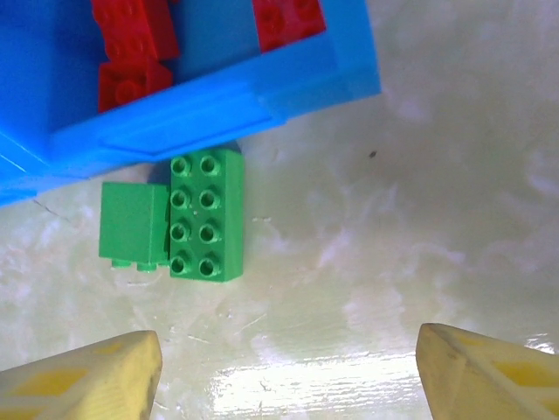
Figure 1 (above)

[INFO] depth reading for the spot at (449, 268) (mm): 148
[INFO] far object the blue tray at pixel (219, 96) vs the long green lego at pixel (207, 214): long green lego
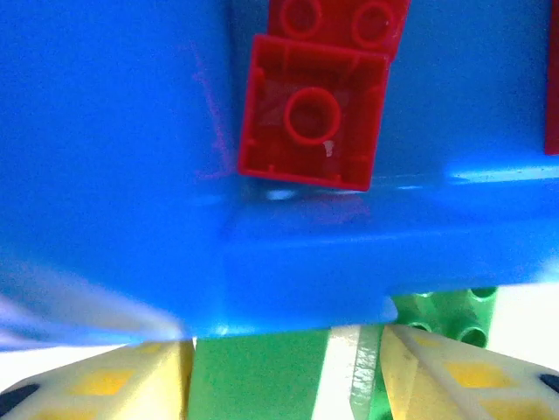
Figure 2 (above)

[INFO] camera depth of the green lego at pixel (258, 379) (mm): 76
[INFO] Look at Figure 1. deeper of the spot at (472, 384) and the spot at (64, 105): spot at (64, 105)
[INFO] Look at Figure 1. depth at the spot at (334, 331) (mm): 164
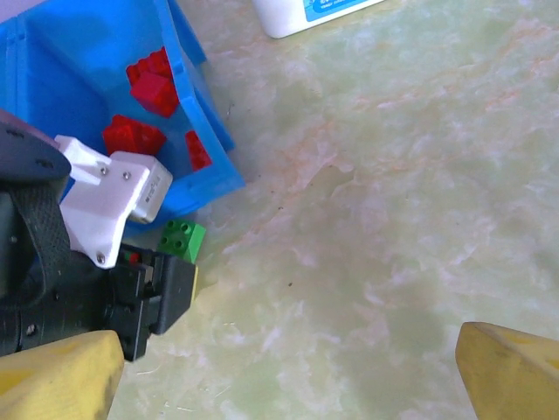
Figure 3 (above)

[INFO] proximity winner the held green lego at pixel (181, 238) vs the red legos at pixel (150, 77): held green lego
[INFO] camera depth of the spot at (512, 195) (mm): 277
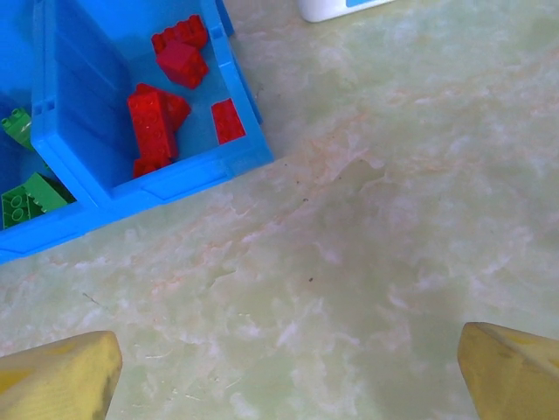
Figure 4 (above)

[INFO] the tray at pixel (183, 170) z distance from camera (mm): 283
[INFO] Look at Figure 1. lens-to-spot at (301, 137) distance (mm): 169
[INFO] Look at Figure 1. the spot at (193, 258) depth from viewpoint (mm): 165
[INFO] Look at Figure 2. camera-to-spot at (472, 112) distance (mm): 103
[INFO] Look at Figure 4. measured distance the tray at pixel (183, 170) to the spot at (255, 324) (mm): 141
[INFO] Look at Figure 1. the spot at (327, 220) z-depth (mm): 165
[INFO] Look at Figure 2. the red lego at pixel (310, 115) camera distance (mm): 84
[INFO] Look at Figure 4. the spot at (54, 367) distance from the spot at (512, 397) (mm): 98
